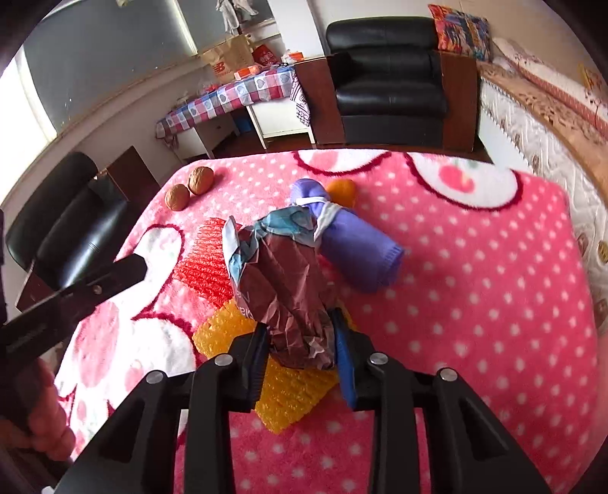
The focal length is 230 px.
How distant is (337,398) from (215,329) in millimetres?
77

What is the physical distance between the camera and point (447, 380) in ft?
0.20

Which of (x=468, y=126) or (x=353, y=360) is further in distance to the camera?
(x=468, y=126)

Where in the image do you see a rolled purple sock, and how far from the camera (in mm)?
[353, 247], 128 mm

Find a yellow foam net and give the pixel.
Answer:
(288, 395)

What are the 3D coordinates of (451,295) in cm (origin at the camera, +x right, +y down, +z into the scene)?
(9.1, 2.3, 12.0)

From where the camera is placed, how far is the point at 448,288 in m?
0.12

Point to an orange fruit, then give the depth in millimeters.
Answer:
(342, 190), 181 millimeters

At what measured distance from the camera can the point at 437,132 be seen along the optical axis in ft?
2.98

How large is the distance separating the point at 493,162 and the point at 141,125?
233.6 cm

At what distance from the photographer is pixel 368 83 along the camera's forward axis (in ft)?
2.98

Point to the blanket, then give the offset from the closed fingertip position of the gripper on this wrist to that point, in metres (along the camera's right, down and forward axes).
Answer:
(475, 303), offset (0.104, -0.008, -0.018)

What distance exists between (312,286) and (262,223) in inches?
1.38

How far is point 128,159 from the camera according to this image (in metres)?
0.77

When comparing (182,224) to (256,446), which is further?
(182,224)

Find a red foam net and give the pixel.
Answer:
(201, 263)

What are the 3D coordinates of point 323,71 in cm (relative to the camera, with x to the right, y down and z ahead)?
(10.2, -90.6, 87.1)

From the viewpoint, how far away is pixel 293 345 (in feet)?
0.32

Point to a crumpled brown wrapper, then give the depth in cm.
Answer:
[288, 288], 9.9 cm

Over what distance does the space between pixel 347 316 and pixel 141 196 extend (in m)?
1.13

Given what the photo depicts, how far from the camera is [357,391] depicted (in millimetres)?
66

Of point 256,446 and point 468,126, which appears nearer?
point 256,446

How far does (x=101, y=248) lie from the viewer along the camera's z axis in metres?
0.70
